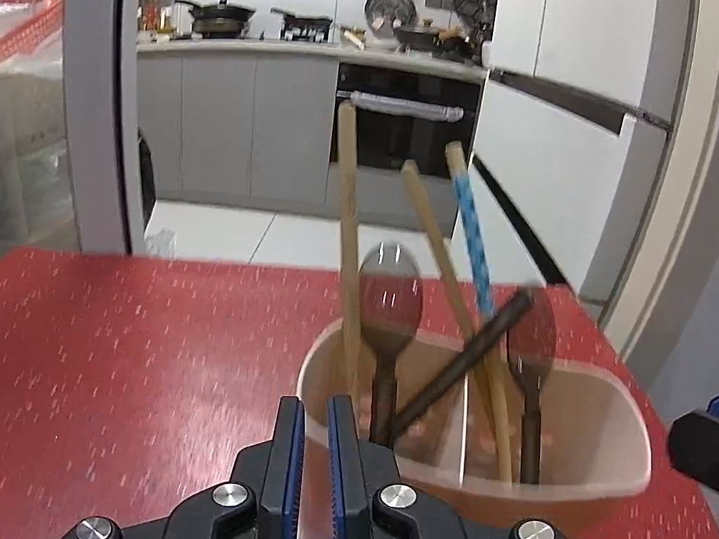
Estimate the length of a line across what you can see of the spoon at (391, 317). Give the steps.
Actual span ≈ 7.8 cm
Edges: (388, 242), (395, 411)
Span in pixels = sqrt((395 - 388)^2 + (411 - 242)^2) = 169 px
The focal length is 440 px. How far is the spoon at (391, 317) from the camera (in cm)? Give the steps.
Depth = focal length * actual span / span in pixels = 440 * 7.8 / 169 = 20.3 cm
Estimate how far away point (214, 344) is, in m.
0.380
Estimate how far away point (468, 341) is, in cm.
19.3
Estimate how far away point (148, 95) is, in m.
1.733
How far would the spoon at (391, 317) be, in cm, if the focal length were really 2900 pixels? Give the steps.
Depth = focal length * actual span / span in pixels = 2900 * 7.8 / 169 = 133.8 cm
